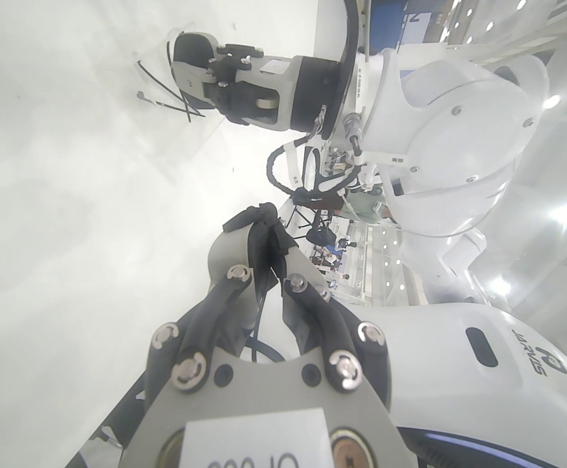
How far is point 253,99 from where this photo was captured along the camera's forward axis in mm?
165

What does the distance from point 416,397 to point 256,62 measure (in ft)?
1.645

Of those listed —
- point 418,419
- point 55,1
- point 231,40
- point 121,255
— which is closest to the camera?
point 55,1

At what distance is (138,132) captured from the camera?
20.7 cm

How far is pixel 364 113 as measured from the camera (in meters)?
0.157

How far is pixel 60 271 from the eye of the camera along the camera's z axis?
6.81 inches

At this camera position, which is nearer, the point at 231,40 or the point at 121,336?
the point at 121,336

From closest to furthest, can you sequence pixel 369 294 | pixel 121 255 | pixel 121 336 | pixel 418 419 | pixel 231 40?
pixel 121 255
pixel 121 336
pixel 231 40
pixel 418 419
pixel 369 294

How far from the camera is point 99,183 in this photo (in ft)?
0.609

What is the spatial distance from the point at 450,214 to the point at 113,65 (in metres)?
0.373

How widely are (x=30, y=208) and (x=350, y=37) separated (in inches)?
10.35

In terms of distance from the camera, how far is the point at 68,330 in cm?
19.0

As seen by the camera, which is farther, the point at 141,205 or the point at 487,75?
the point at 141,205

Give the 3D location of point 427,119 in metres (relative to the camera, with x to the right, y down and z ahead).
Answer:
(0.102, -0.082, 0.150)

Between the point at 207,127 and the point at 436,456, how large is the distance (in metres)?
0.612

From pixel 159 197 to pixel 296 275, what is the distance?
23.5cm

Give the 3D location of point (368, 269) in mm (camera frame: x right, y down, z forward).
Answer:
(2257, 931, 5627)

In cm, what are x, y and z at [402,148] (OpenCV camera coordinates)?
(9.2, -6.7, 16.3)

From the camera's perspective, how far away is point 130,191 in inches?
8.45

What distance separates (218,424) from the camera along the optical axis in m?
0.051

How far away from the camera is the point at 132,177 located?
214 millimetres

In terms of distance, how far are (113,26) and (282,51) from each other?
1.295 feet

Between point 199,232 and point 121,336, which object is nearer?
point 121,336
